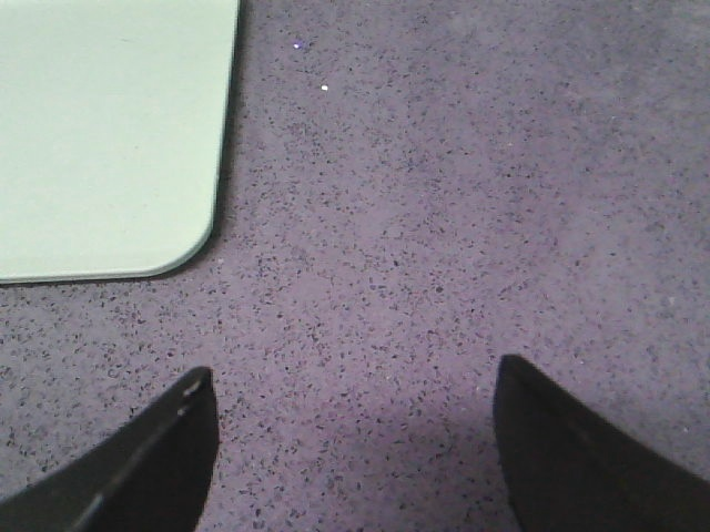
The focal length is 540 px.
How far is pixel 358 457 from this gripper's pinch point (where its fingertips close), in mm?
136

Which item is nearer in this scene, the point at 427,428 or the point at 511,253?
the point at 427,428

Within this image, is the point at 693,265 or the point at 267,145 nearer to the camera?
the point at 693,265

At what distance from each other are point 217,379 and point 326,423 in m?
0.057

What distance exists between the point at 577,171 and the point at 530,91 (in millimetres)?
69

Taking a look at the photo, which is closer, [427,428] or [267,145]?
[427,428]

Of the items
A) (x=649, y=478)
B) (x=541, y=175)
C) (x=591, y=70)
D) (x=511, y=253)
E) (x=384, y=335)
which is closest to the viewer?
(x=649, y=478)

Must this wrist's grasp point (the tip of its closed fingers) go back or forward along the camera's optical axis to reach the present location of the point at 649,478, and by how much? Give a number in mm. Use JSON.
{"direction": "back", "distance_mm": 46}

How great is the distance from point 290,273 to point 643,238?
0.189 meters

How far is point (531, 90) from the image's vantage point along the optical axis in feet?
1.165

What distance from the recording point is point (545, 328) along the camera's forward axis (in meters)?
0.267

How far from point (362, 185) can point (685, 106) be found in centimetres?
20.7

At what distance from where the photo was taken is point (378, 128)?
0.344 m

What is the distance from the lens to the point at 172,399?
97 mm

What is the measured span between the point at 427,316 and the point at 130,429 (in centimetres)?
20.1

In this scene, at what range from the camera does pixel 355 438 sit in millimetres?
244

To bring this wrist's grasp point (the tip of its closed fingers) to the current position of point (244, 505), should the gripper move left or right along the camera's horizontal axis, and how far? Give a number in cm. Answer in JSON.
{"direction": "left", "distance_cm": 4.8}

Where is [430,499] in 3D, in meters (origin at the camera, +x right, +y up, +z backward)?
(0.033, -0.103, -0.230)

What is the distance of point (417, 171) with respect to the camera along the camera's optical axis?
32.4 centimetres

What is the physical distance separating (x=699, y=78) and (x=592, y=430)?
1.173 ft

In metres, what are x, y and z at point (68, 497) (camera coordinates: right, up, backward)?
(-0.036, -0.031, -0.069)

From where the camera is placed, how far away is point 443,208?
308 millimetres

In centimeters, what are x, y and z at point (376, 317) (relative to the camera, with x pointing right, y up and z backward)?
(1.3, -3.2, -27.5)

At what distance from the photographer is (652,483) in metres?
0.069

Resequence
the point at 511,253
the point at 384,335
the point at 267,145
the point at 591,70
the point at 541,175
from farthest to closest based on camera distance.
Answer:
the point at 591,70 → the point at 267,145 → the point at 541,175 → the point at 511,253 → the point at 384,335

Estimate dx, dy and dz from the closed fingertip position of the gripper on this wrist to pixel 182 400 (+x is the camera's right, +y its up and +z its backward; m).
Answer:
(-0.032, 0.006, 0.021)

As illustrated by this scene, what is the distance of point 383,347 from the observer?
10.47 inches
